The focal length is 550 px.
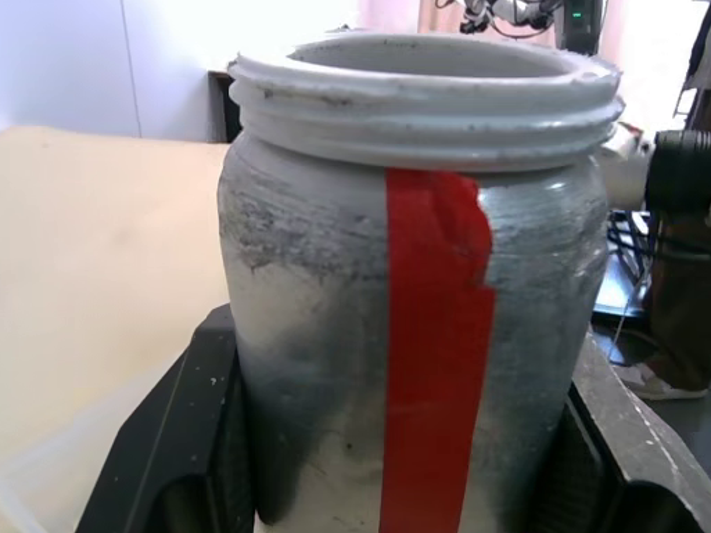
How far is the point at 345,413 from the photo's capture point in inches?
2.38

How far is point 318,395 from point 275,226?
0.019m

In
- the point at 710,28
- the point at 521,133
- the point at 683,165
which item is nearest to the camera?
the point at 521,133

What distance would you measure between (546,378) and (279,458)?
3.4 centimetres

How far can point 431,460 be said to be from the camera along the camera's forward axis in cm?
6.2

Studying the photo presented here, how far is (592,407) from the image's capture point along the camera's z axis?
2.54 inches

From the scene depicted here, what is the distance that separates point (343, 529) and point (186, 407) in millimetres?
25

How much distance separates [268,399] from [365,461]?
0.045ft

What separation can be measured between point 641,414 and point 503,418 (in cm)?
1.8

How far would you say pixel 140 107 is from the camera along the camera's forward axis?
37.76 inches

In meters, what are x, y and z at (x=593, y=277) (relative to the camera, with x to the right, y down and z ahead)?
(0.027, 0.001, 0.062)

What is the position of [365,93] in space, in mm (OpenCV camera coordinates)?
(1, -16, 52)

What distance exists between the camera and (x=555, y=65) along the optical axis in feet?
0.228

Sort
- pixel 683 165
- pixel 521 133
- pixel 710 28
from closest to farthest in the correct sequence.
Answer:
pixel 521 133
pixel 683 165
pixel 710 28

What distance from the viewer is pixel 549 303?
2.29 inches

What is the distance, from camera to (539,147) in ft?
0.185

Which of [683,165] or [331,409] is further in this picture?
[683,165]

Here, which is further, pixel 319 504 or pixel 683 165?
pixel 683 165

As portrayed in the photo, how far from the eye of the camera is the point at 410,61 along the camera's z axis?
7.7 cm

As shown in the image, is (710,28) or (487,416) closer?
(487,416)

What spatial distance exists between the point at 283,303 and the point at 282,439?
0.019 metres

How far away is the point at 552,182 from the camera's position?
0.059 metres

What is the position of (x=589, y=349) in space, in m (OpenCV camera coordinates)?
(0.032, 0.011, 0.075)
